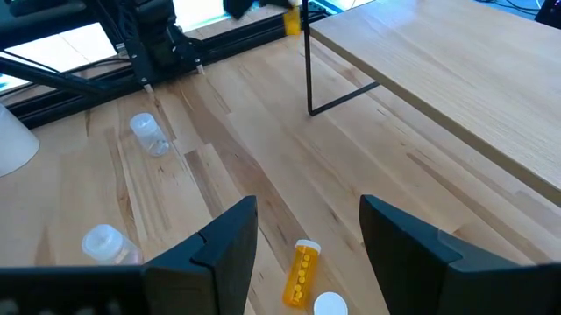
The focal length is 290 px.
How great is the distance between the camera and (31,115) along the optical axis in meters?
0.505

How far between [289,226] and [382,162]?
157 mm

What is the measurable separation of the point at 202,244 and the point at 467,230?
0.339 metres

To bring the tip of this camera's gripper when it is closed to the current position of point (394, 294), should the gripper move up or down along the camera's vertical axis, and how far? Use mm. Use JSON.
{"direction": "down", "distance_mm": 21}

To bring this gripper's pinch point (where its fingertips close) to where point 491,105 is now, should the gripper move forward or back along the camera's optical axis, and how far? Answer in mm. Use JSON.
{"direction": "forward", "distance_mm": 123}

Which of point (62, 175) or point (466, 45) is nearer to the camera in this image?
point (466, 45)

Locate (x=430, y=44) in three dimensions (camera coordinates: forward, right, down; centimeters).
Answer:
(30.1, 15.4, -12.2)

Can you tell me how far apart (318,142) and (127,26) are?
0.394m

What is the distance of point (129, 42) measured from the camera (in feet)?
1.680

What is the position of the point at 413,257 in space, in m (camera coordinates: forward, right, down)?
(0.071, 0.032, 0.025)

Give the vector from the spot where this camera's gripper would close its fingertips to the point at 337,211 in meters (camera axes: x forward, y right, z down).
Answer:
(0.236, 0.051, 0.046)

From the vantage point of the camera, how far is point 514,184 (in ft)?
1.144

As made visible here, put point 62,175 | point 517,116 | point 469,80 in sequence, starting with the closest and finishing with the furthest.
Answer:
point 517,116 < point 469,80 < point 62,175

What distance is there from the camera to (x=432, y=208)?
0.337m

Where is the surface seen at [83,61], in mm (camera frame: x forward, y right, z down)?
(662, -478, -229)

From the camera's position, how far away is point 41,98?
529 mm

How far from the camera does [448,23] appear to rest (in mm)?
327

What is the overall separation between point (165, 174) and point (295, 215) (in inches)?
7.95

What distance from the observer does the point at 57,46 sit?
29.00 inches

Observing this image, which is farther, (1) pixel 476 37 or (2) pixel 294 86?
(2) pixel 294 86

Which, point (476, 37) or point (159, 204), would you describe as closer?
point (476, 37)

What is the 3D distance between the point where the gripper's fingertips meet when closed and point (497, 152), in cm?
17.1

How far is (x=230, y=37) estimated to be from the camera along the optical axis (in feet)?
2.086

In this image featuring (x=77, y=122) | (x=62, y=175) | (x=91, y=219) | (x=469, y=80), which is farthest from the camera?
(x=77, y=122)

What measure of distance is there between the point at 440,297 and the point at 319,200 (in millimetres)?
298

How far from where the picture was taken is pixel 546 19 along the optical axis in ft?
7.122

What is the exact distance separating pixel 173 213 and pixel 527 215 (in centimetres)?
42.1
